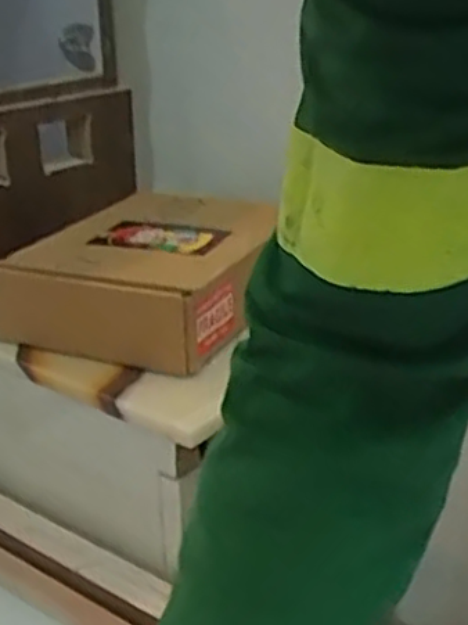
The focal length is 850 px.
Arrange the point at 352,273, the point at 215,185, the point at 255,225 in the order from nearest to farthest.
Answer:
1. the point at 352,273
2. the point at 255,225
3. the point at 215,185

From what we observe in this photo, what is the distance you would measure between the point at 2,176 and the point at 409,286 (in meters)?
0.678

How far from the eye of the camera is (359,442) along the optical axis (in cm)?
33.5

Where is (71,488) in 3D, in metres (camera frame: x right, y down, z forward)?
(-0.158, 0.170, 0.814)

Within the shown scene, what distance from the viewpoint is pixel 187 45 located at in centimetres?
100.3

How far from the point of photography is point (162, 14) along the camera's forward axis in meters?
0.978

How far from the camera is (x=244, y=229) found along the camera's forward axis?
31.81 inches

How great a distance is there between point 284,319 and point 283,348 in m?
0.012

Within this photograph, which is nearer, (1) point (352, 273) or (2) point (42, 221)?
(1) point (352, 273)

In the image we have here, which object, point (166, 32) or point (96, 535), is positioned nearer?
point (96, 535)

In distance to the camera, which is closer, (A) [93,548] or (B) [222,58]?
(A) [93,548]

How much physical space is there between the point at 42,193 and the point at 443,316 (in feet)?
2.290

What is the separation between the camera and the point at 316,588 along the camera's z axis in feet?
1.087

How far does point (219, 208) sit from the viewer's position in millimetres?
887

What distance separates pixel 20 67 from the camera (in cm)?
101.4

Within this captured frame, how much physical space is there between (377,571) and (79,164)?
2.421ft

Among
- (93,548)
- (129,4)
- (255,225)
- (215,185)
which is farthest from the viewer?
(215,185)

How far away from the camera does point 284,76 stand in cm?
104.5

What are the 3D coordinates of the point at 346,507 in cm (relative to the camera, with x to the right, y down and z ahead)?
(4.5, 7.7, 33.4)

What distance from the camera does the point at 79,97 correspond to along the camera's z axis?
3.152 feet

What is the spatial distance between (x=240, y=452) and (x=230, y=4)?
2.492 feet

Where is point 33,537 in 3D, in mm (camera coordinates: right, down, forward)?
(-178, 199, 743)

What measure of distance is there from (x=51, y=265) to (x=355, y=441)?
1.527 ft
